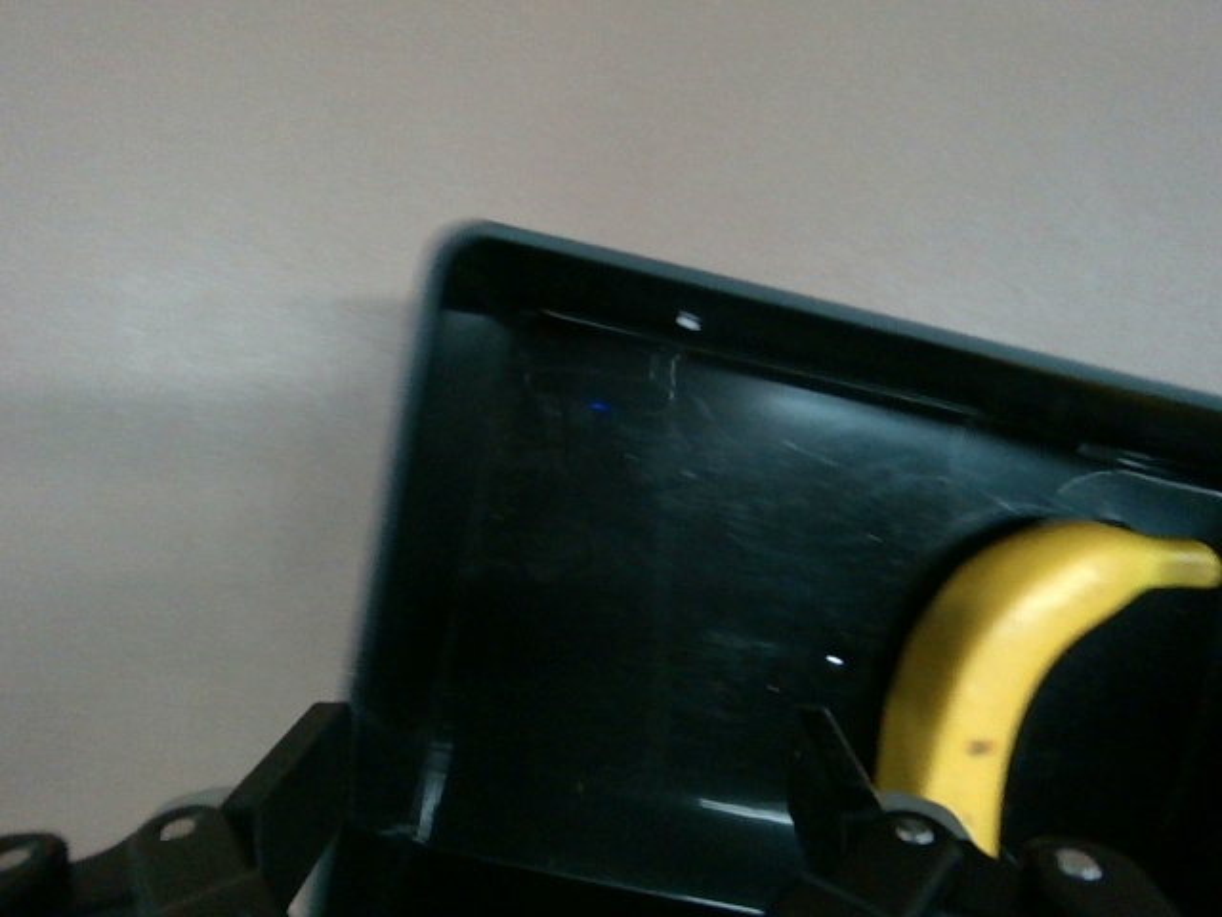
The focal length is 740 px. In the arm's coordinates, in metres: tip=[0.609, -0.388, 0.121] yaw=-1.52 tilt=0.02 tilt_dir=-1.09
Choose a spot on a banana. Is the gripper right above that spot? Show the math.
Banana: at (1016, 606)
Spot straight below the gripper: (586, 601)
Gap right in the picture ≈ 0.148 m
Gap up in the picture ≈ 0.004 m
Picture right, in the arm's axes = (cos(yaw), sin(yaw)) = (cos(-1.52), sin(-1.52)) = (0.051, -0.999)
Picture up, in the arm's axes = (-sin(yaw), cos(yaw)) = (0.999, 0.051)
Move = gap right · picture right + gap up · picture up = 0.148 · (0.051, -0.999) + 0.004 · (0.999, 0.051) = (0.012, -0.148) m
New position = tip + move = (0.609, -0.388) + (0.012, -0.148) = (0.621, -0.536) m
Distance to move = √(0.012² + (-0.148)²) = 0.148 m
Lined up (within 0.02 m)? 0.148 ≥ 0.02, so no
